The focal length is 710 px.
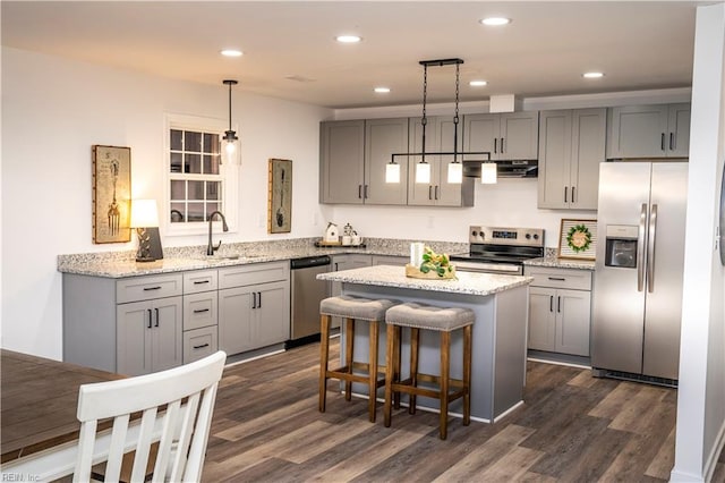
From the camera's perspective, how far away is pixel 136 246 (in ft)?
18.4

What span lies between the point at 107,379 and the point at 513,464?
2.35 meters

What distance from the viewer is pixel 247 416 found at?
4.54 meters

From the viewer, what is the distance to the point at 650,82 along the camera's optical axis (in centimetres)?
568

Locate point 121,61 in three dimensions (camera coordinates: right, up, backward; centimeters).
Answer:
(-172, 129, -510)

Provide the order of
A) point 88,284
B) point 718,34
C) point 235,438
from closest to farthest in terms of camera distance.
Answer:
point 718,34
point 235,438
point 88,284

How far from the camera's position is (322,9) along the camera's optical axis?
3506mm

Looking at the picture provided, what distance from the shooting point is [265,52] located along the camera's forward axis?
465cm

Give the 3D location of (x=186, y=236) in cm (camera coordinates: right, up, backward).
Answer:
(-151, 4, -609)

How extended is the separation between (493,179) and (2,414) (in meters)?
3.64

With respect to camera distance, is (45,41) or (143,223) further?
(143,223)

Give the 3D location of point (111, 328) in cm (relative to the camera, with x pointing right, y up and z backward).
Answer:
(-169, -58, -480)

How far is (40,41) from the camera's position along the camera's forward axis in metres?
4.43

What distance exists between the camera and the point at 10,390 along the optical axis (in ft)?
6.86

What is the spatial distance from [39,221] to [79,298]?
599 mm

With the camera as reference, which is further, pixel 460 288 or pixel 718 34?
pixel 460 288

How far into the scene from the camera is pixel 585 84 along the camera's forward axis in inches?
229

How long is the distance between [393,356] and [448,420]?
504 mm

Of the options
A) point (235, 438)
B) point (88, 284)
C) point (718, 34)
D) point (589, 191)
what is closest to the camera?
point (718, 34)

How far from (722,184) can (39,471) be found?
3409mm

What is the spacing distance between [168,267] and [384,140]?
2.86 metres

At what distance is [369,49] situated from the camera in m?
4.45

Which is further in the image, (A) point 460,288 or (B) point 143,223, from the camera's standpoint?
(B) point 143,223
